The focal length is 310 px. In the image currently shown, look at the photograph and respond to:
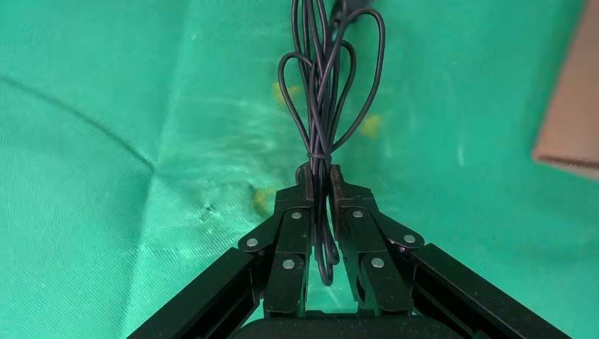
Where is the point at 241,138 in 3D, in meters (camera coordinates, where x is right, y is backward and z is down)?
(-0.037, -0.190, -0.021)

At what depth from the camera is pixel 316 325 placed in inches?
2.56

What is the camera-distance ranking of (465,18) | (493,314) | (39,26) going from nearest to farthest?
1. (493,314)
2. (39,26)
3. (465,18)

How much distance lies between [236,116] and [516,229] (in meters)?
0.25

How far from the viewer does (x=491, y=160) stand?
9.80 inches

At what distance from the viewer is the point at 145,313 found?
0.19m

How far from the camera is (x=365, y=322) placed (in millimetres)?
65

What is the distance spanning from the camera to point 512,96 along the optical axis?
0.24m

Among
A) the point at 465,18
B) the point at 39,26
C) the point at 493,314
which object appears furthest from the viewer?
the point at 465,18

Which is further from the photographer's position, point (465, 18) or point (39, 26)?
point (465, 18)

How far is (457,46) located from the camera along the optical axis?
0.738ft

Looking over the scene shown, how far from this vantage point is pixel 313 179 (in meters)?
0.14

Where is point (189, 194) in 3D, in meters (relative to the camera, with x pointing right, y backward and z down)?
(-0.068, -0.186, 0.013)

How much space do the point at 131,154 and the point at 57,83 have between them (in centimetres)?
4.9

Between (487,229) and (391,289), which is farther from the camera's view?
(487,229)

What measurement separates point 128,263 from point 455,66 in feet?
0.85

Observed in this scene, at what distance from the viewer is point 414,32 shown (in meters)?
0.21

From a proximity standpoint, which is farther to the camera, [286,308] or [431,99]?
[431,99]

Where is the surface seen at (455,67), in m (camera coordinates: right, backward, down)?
(0.114, -0.227, -0.078)

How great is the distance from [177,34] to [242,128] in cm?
6.3

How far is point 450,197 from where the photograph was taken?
242mm

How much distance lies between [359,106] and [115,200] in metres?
0.16

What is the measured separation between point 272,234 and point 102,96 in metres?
0.13
